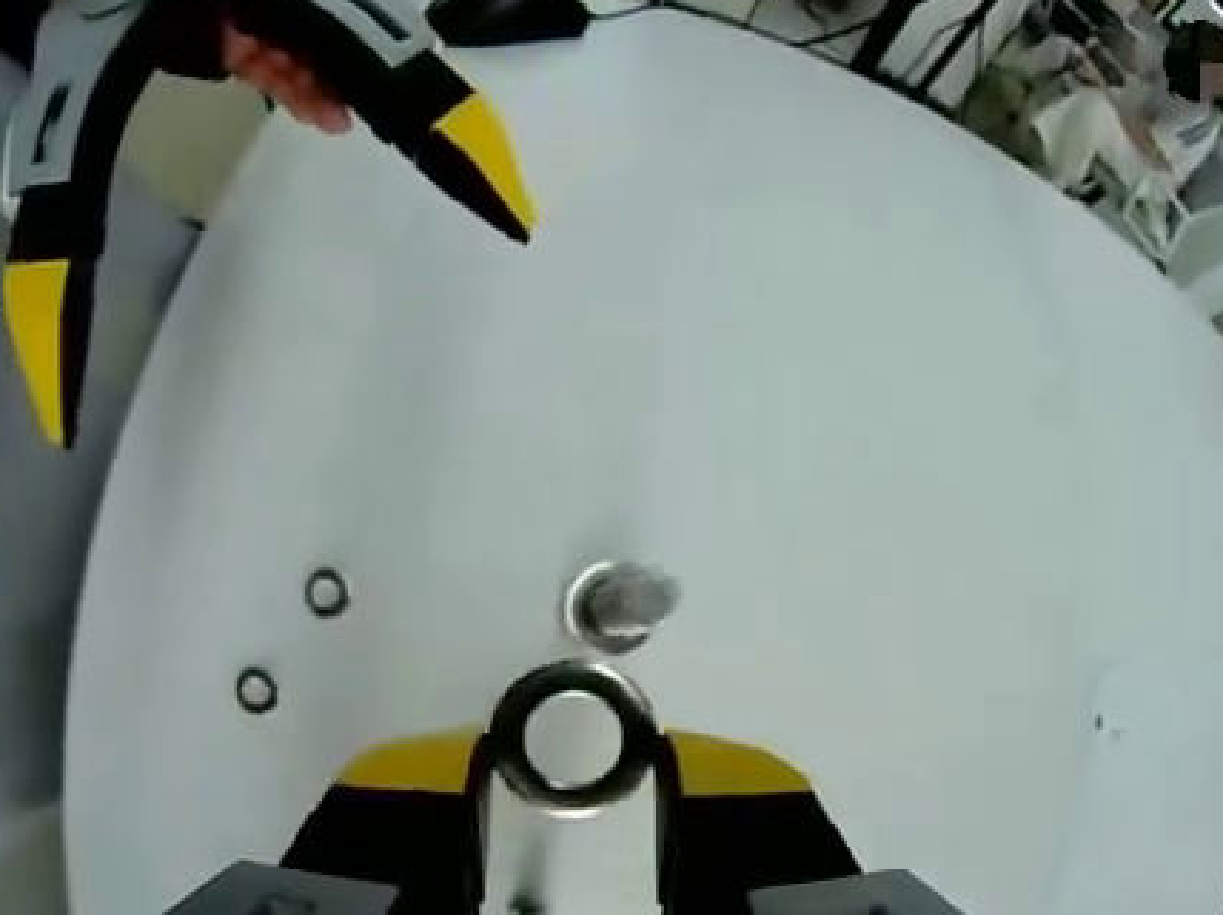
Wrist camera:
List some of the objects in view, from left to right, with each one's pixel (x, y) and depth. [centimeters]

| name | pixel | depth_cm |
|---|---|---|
| small metal washer | [255, 688] | 21.1 |
| small metal washer | [326, 591] | 22.6 |

